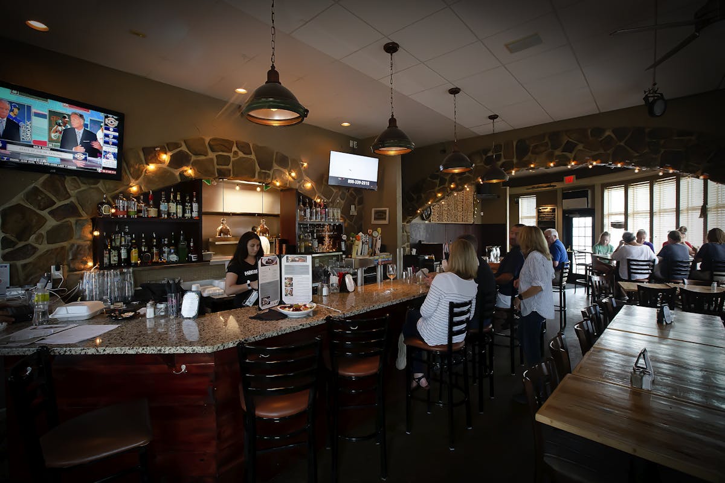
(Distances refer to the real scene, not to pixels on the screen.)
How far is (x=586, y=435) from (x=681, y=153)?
583cm

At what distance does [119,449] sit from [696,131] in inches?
295

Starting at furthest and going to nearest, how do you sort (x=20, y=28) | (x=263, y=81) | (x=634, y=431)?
(x=263, y=81) → (x=20, y=28) → (x=634, y=431)

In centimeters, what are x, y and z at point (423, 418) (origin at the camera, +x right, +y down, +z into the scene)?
(54, 157, 306)

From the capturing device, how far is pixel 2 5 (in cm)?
297

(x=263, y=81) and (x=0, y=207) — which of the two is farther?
(x=263, y=81)

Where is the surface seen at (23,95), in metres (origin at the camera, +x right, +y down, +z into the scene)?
(-3.40, -1.46, 3.46)

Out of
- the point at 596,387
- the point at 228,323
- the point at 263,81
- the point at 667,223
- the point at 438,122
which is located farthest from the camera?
the point at 667,223

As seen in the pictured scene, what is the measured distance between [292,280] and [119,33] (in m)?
3.05

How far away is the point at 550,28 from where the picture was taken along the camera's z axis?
133 inches

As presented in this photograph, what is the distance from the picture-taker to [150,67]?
416cm

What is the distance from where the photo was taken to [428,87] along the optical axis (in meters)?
4.82

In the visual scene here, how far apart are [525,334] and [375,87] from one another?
365 centimetres

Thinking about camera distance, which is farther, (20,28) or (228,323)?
(20,28)

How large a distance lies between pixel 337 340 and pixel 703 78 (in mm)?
5860

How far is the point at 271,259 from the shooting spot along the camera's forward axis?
9.28 feet

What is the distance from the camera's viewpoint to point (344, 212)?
7.12 meters

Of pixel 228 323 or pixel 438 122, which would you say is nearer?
pixel 228 323

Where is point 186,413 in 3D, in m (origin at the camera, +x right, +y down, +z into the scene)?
(-1.06, 1.04, 2.09)

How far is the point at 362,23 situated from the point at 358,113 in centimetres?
255

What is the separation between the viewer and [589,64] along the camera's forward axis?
414cm

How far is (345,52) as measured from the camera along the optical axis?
3795 mm

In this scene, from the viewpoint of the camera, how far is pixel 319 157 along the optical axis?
657cm
